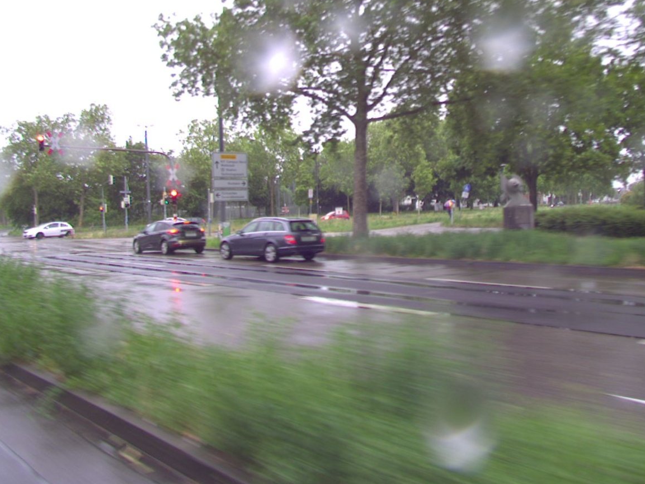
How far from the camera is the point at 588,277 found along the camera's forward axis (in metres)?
13.4

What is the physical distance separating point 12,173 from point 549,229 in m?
66.1

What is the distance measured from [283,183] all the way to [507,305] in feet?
223

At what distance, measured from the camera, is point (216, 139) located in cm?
7021

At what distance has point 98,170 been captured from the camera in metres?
64.9

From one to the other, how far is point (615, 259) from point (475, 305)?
253 inches

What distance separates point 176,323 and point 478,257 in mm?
22862

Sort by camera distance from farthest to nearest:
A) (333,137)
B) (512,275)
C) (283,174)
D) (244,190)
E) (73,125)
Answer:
(283,174)
(73,125)
(244,190)
(333,137)
(512,275)

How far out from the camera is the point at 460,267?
16.3 m

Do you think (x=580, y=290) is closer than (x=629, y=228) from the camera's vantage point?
Yes

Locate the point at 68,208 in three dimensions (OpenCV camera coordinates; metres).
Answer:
(-35.04, -4.53, 80.41)

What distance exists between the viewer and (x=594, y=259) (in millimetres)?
14670

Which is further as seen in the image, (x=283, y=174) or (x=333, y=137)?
(x=283, y=174)

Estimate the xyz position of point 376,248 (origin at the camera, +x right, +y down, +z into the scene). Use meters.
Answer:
(2.14, 0.24, 21.81)

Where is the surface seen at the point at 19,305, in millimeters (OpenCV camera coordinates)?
(-4591, 932, 8975)

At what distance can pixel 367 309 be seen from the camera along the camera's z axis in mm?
22554

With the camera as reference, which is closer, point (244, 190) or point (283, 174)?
point (244, 190)

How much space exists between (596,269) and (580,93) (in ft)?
31.8

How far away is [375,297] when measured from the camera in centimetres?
1090

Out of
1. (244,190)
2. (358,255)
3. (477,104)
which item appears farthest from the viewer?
(244,190)

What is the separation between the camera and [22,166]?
69735mm

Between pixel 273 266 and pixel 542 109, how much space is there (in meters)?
12.7

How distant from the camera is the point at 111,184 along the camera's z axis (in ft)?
216
